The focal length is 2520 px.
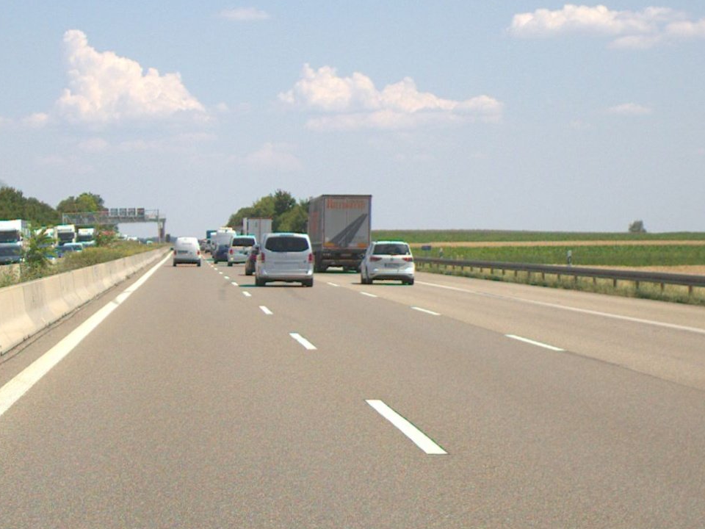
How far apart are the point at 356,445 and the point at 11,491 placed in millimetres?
4224

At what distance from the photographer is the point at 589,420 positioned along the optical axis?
2177cm

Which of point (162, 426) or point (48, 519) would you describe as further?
point (162, 426)

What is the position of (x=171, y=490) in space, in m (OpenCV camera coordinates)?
(-1.11, 1.37, 15.36)

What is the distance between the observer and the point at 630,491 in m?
15.7

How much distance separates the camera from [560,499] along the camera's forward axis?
49.6ft

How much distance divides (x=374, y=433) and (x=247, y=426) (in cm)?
113

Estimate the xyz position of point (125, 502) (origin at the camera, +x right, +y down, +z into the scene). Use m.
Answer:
(-1.31, 1.37, 14.52)

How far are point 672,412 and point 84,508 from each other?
9736 mm

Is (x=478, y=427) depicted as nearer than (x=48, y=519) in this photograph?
No

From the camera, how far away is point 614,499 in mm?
15130

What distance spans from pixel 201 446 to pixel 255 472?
2.21m

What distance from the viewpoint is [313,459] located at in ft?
57.0

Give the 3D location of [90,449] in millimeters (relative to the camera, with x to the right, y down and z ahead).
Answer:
(-1912, 1342, 18300)

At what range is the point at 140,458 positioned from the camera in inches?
696

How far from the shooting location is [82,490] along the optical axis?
50.0 ft

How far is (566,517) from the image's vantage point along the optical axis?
14.1m

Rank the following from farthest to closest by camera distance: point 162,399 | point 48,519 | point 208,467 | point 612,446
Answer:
point 162,399, point 612,446, point 208,467, point 48,519

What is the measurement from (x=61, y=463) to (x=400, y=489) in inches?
107

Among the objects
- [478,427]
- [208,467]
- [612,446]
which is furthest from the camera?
[478,427]

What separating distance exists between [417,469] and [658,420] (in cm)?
545

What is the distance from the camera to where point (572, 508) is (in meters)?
14.6

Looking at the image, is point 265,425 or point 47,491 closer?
point 47,491
